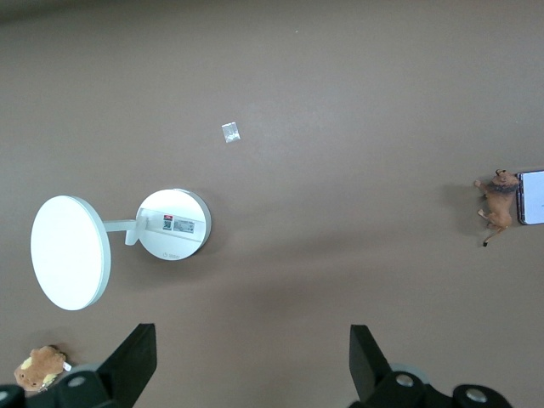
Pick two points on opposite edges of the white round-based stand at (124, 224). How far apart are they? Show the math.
True size ≈ 23.6 cm
Endpoints: (34, 269), (191, 192)
Apparent size = sqrt((191 - 34)^2 + (269 - 192)^2) = 175 px
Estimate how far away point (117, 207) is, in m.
0.57
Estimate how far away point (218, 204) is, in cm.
56.1
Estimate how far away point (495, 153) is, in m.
0.53
